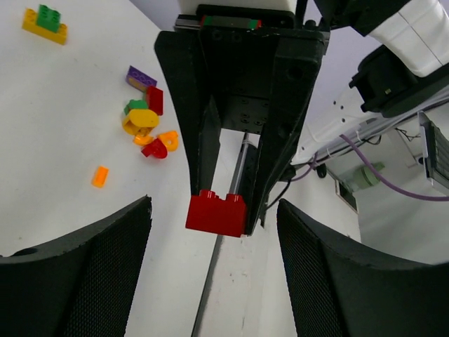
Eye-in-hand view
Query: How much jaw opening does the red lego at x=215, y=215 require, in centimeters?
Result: Roughly 1.9 centimeters
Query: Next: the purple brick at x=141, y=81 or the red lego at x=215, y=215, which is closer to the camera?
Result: The red lego
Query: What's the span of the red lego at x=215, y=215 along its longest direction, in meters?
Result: Roughly 0.032 meters
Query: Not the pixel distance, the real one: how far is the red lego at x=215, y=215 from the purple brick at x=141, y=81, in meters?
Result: Roughly 0.483 meters
